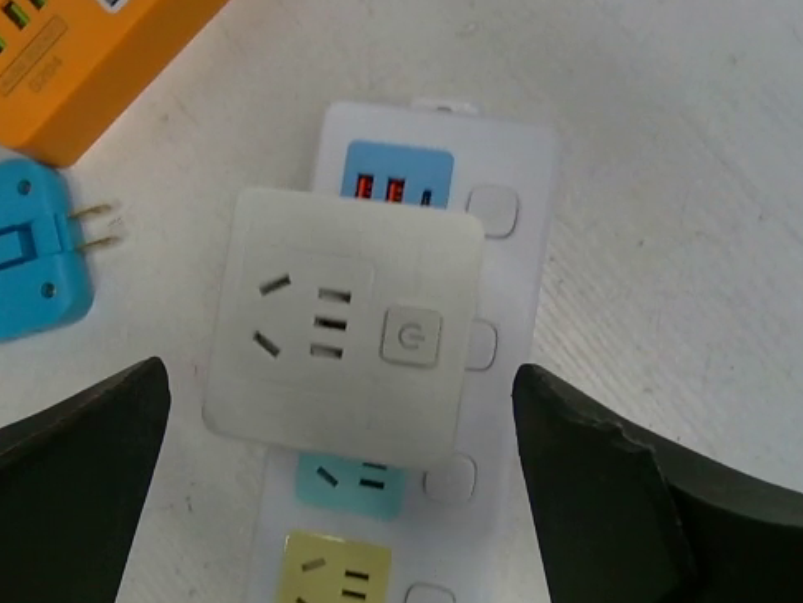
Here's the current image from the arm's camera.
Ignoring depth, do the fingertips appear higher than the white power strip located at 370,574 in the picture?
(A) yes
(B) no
A
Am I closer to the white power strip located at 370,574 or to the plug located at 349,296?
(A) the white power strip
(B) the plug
B
